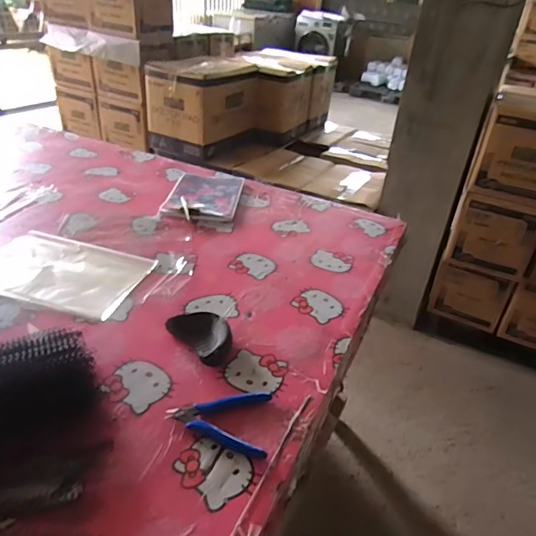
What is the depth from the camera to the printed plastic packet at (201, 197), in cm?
101.9
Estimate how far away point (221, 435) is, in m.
0.535
